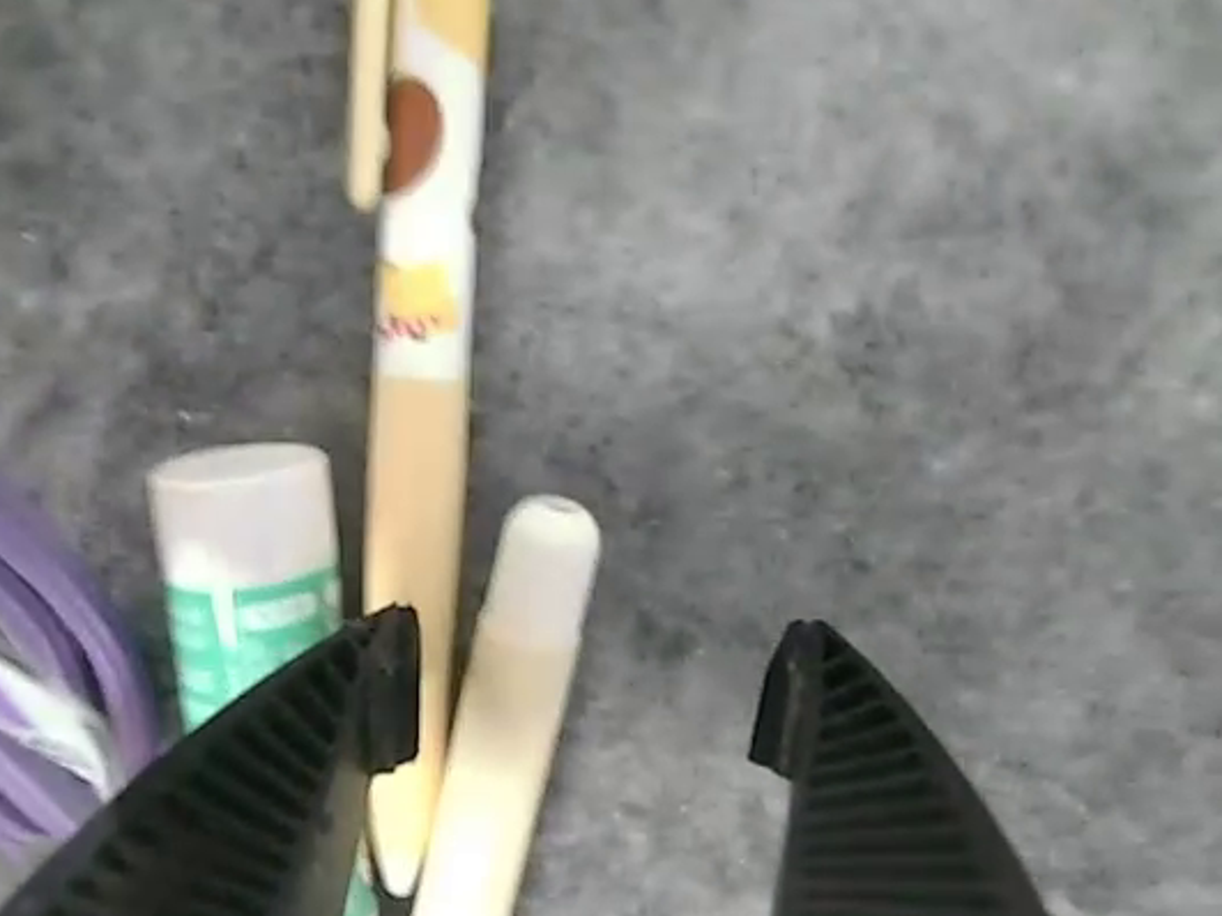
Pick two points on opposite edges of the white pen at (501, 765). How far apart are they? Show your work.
Real size: about 1.3 cm
Edge pixels: (446, 753), (548, 775)
Apparent size = sqrt((548 - 446)^2 + (775 - 753)^2) = 104 px
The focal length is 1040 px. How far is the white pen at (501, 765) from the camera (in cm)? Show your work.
Depth = focal length * real size / apparent size = 1040 * 1.3 / 104 = 13.0 cm
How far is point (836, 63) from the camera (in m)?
0.121
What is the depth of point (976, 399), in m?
0.127
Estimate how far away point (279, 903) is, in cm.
8.6
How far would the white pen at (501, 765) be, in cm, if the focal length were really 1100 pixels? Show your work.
Depth = focal length * real size / apparent size = 1100 * 1.3 / 104 = 13.8 cm
